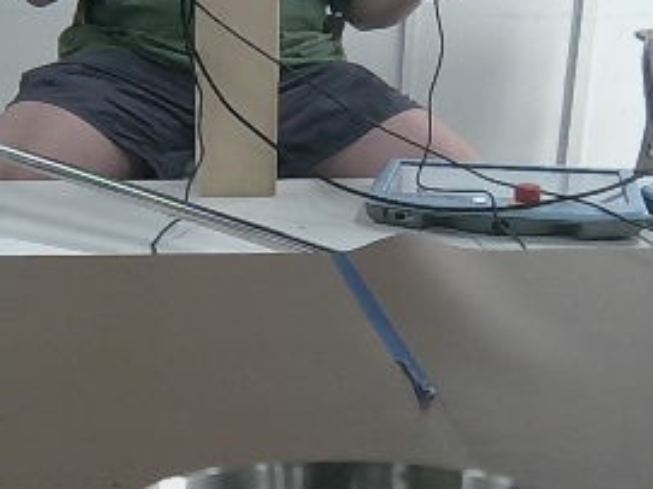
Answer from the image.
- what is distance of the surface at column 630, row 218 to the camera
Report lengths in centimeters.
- Depth: 119.6 cm.
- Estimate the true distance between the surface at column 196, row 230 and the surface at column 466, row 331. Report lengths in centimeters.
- It comes to 60.4 cm.
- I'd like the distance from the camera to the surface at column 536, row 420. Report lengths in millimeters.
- Roughly 503 mm.
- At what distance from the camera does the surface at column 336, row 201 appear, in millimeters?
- That's 1333 mm.
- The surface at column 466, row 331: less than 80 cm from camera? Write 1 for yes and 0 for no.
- 1
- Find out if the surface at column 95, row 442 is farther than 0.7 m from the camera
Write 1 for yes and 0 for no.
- 0
